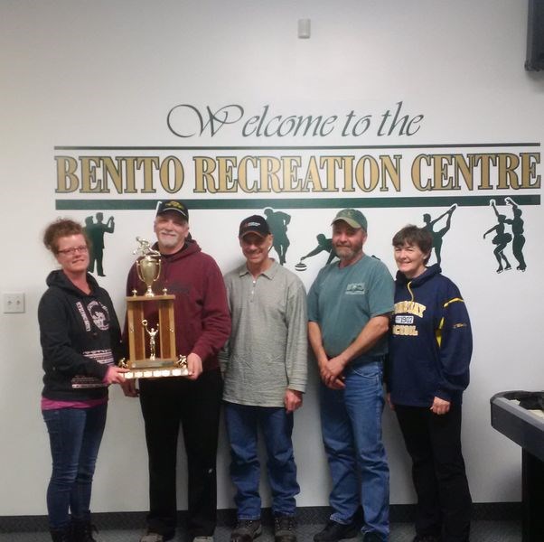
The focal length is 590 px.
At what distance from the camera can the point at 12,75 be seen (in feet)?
9.86

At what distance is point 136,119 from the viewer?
303 cm

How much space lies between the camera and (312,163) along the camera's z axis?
3068 millimetres

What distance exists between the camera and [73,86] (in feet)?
9.89

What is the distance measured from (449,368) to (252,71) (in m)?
1.76

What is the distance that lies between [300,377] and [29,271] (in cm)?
149

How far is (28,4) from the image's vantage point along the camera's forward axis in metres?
3.00

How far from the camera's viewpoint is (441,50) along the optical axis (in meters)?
3.06

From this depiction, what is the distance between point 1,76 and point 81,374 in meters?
1.65

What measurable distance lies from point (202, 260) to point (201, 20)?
128 cm

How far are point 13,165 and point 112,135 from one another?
0.53 m

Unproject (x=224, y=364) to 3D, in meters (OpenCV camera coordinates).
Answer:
(-0.23, 0.45, 2.83)

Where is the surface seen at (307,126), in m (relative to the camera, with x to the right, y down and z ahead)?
(0.19, -0.75, 3.06)

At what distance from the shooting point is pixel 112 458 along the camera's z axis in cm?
305

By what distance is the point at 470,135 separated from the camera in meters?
3.08

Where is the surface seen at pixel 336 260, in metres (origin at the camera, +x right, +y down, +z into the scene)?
(0.33, -0.05, 3.02)

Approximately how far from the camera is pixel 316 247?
3066 mm

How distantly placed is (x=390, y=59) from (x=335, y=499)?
88.3 inches
